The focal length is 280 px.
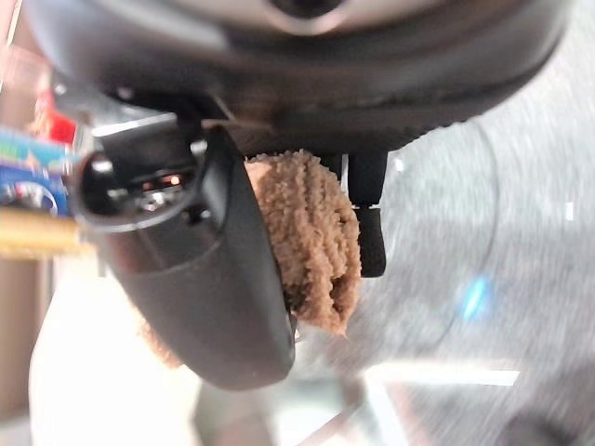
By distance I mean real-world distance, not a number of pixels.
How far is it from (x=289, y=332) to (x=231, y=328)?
25 mm

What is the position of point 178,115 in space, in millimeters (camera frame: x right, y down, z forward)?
(-21, -20, 49)

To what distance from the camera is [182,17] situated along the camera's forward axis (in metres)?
0.04

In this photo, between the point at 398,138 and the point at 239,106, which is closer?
the point at 239,106

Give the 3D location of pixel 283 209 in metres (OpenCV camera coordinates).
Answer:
(-0.004, -0.007, 0.089)

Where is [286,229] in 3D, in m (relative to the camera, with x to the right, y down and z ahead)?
(-0.003, -0.001, 0.089)

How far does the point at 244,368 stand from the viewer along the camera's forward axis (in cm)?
8.5

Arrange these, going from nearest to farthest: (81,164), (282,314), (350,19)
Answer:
(350,19) < (81,164) < (282,314)

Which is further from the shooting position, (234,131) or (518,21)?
(234,131)

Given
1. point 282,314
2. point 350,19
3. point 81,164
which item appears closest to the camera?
point 350,19

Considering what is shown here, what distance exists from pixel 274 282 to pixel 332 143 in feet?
0.14

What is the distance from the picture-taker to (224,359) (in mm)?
80

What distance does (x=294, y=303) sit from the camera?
0.10 metres

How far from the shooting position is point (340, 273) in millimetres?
100

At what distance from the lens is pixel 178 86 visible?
0.05 metres

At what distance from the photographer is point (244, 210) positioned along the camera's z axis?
2.40 inches

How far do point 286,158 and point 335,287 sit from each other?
51mm

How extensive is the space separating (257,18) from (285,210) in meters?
0.06

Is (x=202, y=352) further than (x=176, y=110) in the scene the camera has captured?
Yes

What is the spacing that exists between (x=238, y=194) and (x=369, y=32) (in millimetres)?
37

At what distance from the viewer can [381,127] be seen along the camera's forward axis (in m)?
0.06

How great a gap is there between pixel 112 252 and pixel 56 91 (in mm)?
39

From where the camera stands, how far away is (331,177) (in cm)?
9.9
